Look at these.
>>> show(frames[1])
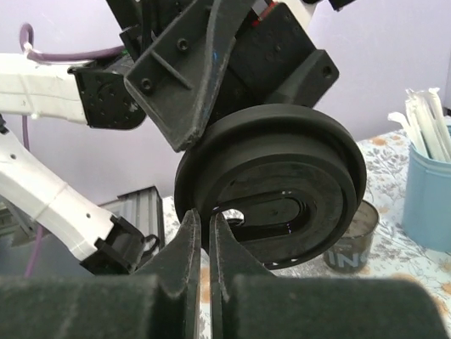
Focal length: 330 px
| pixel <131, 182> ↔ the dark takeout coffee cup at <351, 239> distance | 527 mm |
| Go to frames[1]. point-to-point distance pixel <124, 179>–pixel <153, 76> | 636 mm |
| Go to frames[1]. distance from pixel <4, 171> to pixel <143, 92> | 312 mm |
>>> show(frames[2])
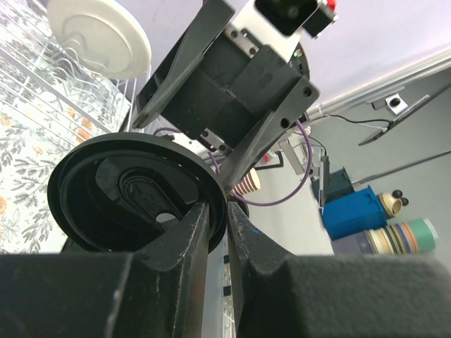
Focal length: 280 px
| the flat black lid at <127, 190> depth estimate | 151 mm |
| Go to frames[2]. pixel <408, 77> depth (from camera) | 711 mm |
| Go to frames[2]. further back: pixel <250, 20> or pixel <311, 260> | pixel <250, 20> |
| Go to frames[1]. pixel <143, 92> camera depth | 175 mm |
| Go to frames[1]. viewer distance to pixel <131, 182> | 789 mm |
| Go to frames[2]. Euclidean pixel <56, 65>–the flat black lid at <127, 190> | 562 mm |
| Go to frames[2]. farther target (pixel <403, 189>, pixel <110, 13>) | pixel <403, 189> |
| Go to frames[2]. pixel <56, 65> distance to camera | 572 mm |
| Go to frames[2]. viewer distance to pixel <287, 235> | 2512 mm |
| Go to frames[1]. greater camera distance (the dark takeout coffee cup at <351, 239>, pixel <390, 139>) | pixel <390, 139> |
